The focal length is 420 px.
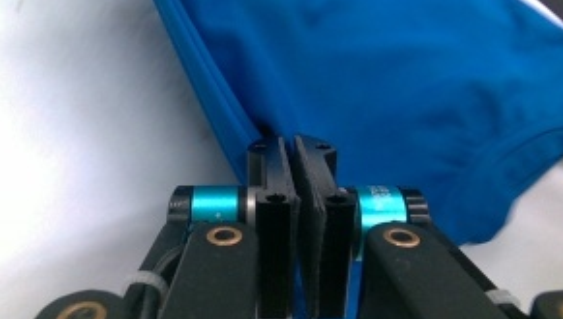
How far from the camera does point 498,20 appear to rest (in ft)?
0.956

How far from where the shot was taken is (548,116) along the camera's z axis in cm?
24.9

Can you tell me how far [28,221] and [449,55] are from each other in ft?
0.726

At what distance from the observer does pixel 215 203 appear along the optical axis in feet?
0.281

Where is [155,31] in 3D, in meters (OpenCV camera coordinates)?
(-0.054, -0.055, 0.178)

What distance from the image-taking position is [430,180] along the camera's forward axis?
184 millimetres

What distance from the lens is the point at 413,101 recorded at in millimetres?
205

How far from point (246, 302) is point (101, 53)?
137 millimetres

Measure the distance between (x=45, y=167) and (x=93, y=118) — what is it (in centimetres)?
2.5

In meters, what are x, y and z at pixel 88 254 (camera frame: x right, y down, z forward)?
(-0.057, 0.028, 0.119)

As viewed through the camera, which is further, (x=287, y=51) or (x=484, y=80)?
(x=484, y=80)

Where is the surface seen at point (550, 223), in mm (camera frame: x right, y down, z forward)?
(130, 31, 212)

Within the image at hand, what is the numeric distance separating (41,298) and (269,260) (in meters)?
0.069

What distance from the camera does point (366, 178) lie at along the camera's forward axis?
0.176m

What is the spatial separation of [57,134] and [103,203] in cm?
3.0

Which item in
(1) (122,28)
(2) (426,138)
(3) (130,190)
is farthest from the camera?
(2) (426,138)

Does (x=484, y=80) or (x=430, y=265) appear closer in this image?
(x=430, y=265)

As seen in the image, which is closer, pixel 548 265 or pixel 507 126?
pixel 548 265

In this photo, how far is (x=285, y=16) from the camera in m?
0.196

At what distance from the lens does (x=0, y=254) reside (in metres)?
0.109

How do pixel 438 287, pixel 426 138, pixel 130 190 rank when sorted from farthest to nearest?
pixel 426 138, pixel 130 190, pixel 438 287

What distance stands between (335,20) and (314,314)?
0.523ft

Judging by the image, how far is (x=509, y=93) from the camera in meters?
0.244
